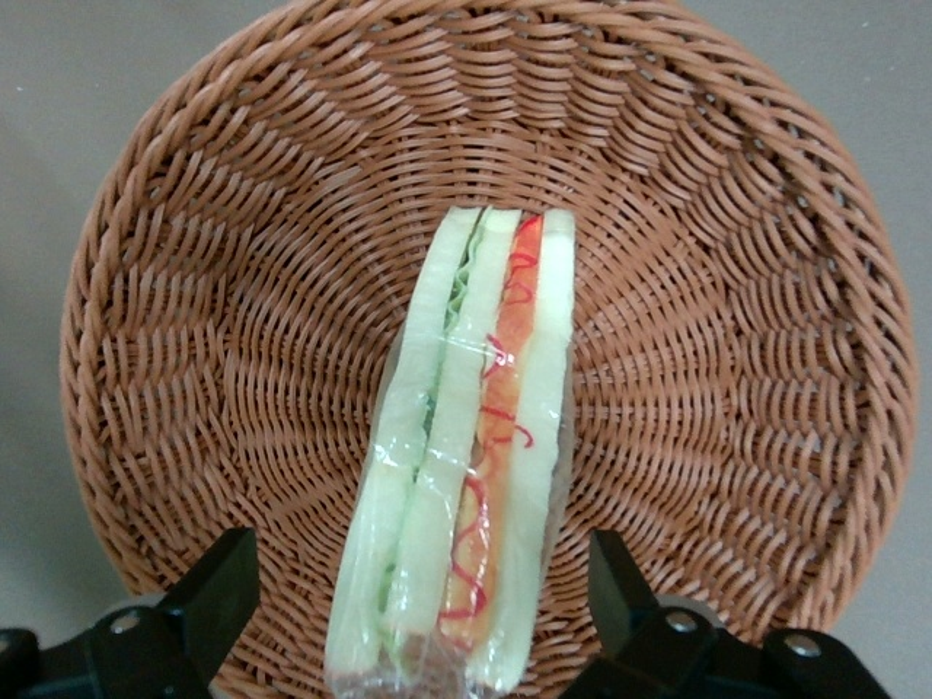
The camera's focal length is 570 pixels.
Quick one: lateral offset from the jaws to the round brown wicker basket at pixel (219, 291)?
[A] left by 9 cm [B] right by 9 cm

A

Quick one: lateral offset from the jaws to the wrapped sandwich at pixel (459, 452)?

Right by 1 cm

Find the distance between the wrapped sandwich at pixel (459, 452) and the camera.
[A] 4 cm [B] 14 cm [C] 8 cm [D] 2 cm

B

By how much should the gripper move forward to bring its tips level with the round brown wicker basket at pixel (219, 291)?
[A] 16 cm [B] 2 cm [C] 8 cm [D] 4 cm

C

